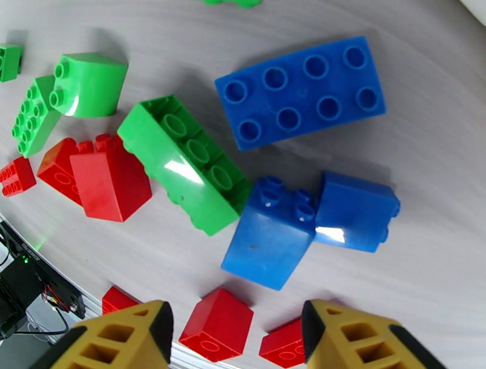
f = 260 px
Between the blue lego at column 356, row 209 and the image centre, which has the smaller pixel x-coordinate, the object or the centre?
The centre.
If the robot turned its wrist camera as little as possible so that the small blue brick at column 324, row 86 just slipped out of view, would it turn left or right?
Left.
